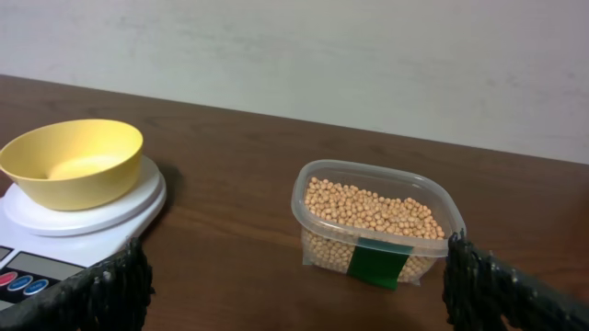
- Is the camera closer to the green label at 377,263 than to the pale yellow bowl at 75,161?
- yep
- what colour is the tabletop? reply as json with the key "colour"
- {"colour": "brown"}
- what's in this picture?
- a robot gripper's dark fingers are over a dark wooden table with a clear tub of small round beige pieces and a bowl sitting on a digital scale.
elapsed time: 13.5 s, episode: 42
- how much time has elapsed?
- 13.5 seconds have elapsed.
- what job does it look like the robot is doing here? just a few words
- probably weighing out dry pieces
